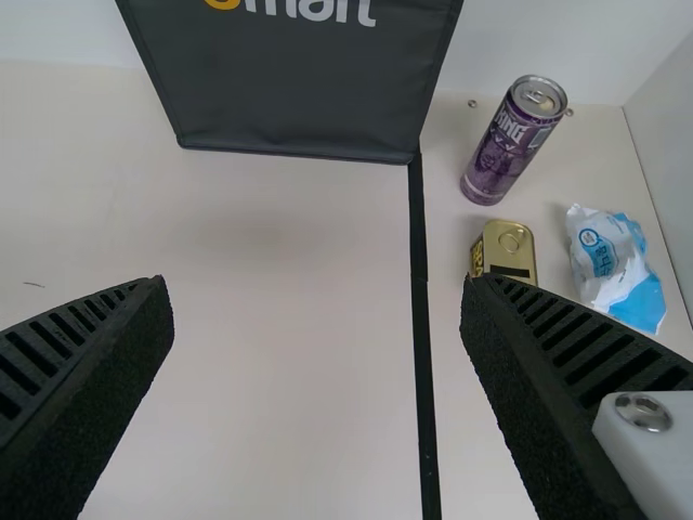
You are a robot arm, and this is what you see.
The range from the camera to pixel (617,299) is 43.3 cm.
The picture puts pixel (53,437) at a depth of 6.5 cm.
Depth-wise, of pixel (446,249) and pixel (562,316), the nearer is pixel (562,316).
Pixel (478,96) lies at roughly 60.5 cm from the camera.
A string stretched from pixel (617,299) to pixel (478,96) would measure 33.5 cm.
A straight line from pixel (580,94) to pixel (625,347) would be 65.2 cm long.
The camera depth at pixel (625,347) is 7.8 cm.
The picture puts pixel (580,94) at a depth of 60.7 cm.
